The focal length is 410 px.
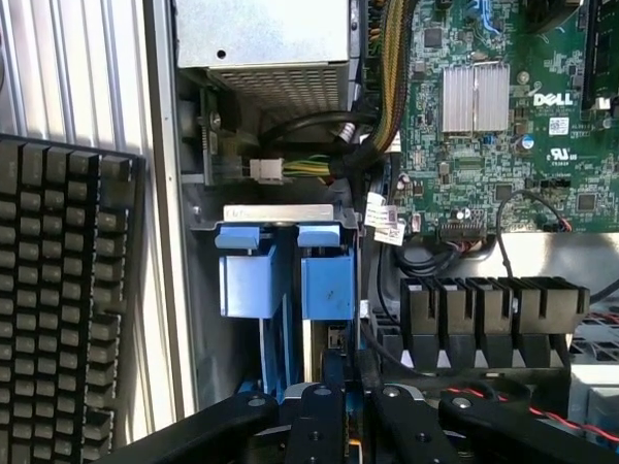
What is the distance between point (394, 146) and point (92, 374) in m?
0.288

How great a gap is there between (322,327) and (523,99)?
0.723 ft

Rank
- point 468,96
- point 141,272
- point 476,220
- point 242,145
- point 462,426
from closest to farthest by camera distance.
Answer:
point 462,426 < point 242,145 < point 468,96 < point 476,220 < point 141,272

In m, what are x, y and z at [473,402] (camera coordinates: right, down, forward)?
(0.040, 0.042, 0.098)

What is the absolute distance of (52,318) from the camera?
0.319 meters

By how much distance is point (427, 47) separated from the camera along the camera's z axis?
0.279m

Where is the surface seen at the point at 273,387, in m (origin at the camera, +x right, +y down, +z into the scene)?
(-0.018, 0.080, 0.208)

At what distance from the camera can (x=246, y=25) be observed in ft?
0.480

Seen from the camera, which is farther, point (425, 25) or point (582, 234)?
point (582, 234)

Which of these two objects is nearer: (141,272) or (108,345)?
(108,345)

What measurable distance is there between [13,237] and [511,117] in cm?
37.9

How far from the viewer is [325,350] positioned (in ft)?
0.568

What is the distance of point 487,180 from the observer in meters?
0.288

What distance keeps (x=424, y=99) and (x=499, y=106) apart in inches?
1.97

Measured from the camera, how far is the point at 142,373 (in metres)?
0.362

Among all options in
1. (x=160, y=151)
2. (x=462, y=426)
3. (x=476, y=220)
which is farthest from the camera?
(x=476, y=220)

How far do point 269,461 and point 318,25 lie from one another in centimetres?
13.8

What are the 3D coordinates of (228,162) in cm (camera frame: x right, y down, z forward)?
(-3.5, -3.0, 17.9)

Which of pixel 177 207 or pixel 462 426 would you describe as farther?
pixel 177 207

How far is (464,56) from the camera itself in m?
0.278

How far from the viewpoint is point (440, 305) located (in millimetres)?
232

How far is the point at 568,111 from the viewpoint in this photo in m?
0.277

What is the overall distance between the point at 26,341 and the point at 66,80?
0.695 feet
